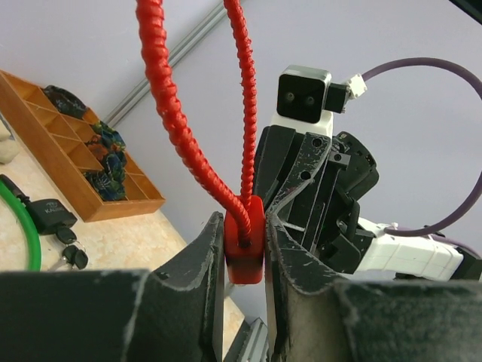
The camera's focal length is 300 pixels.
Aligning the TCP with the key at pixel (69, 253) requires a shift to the left.
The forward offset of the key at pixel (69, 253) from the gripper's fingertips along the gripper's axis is 11.0cm.
